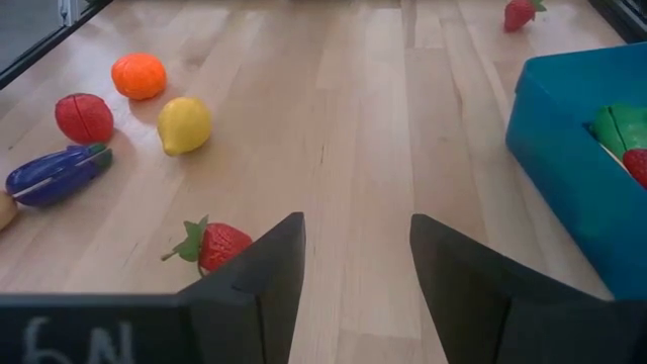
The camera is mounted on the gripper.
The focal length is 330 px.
Checking the surface at x=326, y=152 against the surface at x=401, y=53, the one with less depth is the surface at x=326, y=152.
From the viewpoint, the surface at x=40, y=46 is farther than the surface at x=100, y=126 by approximately 15 centimeters.
From where the picture was taken, the surface at x=90, y=208 is about 26 centimeters away.
The estimated depth of the surface at x=180, y=192 from the camera is 27 centimeters.
The surface at x=288, y=180 is at a depth of 27 centimeters.
The Euclidean distance from the surface at x=288, y=180 to the surface at x=180, y=192 measures 9 centimeters.
The actual distance between the surface at x=401, y=53 and the surface at x=40, y=46 is close to 49 centimeters.
